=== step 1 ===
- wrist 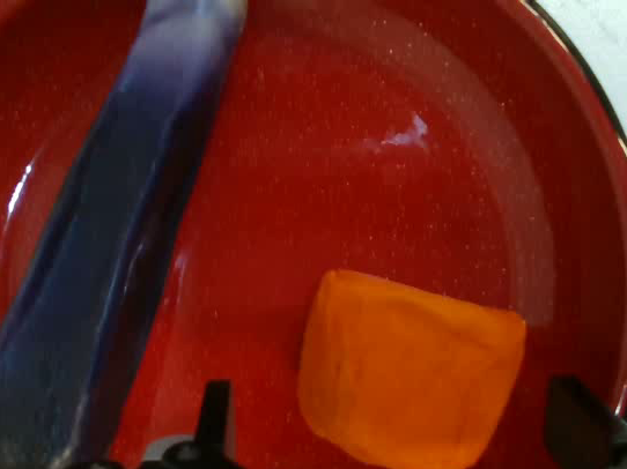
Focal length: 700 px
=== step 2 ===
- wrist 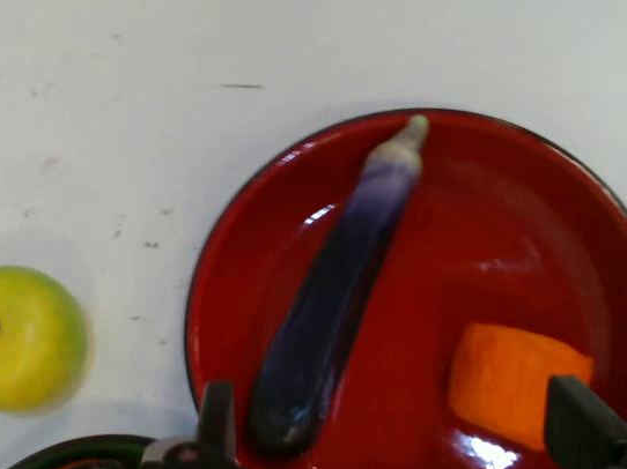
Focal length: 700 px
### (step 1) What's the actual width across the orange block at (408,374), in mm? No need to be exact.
60

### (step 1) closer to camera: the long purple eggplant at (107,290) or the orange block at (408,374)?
orange block

